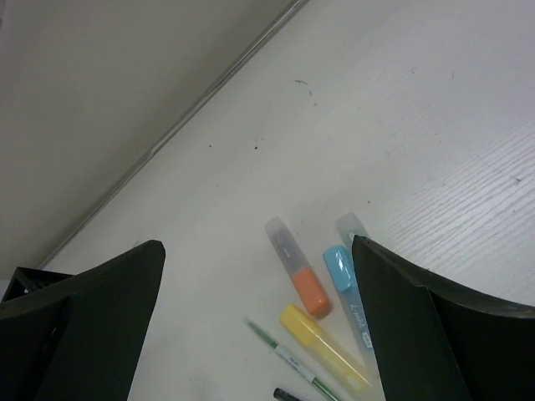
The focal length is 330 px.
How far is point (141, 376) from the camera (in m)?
0.43
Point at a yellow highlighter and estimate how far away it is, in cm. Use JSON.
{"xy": [352, 375], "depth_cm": 28.2}
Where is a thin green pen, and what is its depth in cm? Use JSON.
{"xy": [281, 351], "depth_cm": 33.3}
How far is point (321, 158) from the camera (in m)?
0.38
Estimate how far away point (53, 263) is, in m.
0.68
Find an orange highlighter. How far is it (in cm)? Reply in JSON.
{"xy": [307, 284], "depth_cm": 32.2}
